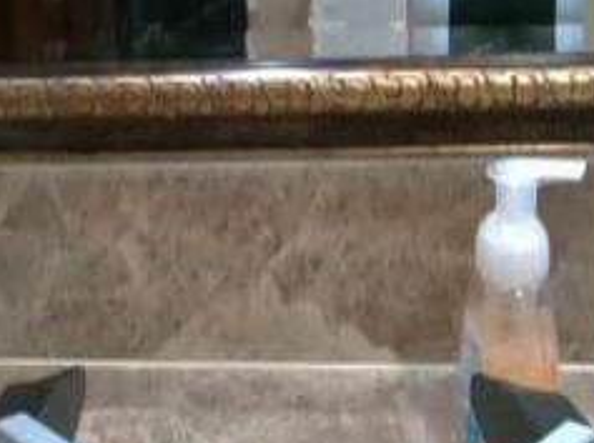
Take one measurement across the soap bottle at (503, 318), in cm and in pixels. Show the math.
Actual span ≈ 4.5 cm
Opposite edges: (464, 313), (556, 325)
Apparent span = √((556 − 464)² + (325 − 313)²) = 93 px
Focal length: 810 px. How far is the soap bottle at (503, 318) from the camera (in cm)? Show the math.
Distance from the camera = focal length × actual span / apparent span = 810 × 4.5 / 93 = 39.2 cm
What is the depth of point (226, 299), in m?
0.52
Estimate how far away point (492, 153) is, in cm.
49.1
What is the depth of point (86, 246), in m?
0.53
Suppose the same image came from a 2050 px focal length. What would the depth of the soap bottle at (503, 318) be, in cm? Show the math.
Distance from the camera = focal length × actual span / apparent span = 2050 × 4.5 / 93 = 99.2 cm
